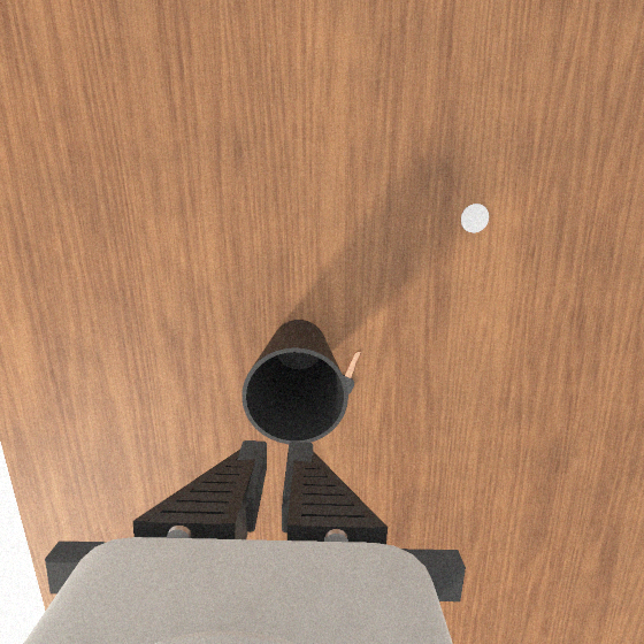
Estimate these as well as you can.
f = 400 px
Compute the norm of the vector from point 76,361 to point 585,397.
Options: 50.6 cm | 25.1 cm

50.6 cm

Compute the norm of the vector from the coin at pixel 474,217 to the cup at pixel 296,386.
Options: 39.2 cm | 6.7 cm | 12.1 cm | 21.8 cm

21.8 cm

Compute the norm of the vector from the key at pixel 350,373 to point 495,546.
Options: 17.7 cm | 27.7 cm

27.7 cm

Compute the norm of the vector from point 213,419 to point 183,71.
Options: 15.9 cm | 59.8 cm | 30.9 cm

30.9 cm

